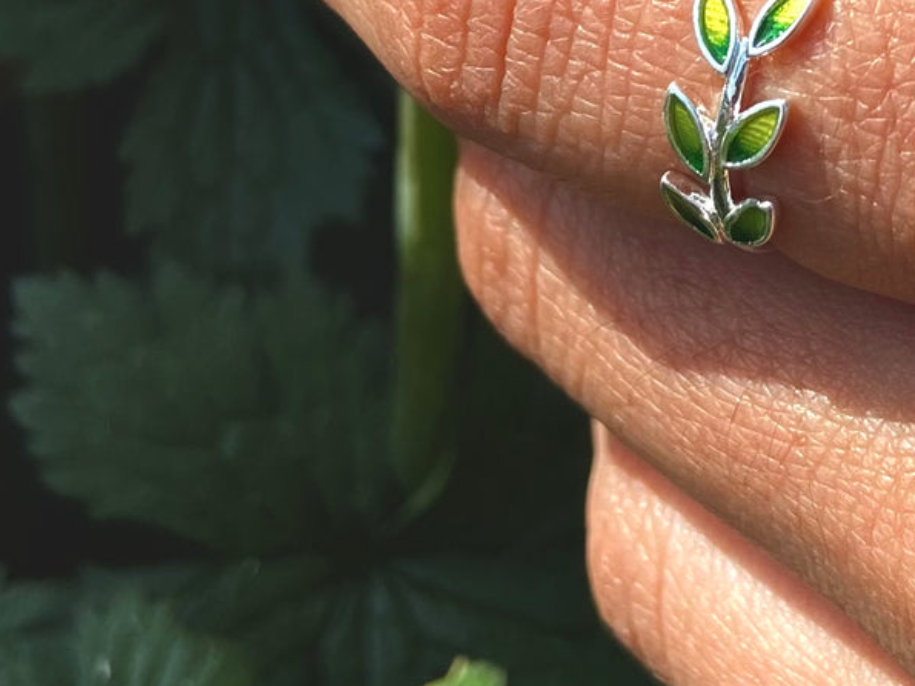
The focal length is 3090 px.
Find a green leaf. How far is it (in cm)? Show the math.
Pixel: (205, 408)
Opposite edges: (19, 354), (388, 462)
Size in the image = √((388 - 19)² + (462 - 354)²) = 384 px
Actual size ≈ 2.5 cm
Distance from the camera = focal length × actual size / size in the image = 3090 × 2.5 / 384 = 20.1 cm
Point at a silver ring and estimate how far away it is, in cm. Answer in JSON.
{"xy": [734, 59], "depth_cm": 15.9}
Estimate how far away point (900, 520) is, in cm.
16.4
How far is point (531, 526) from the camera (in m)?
0.211
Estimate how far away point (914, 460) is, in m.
0.165
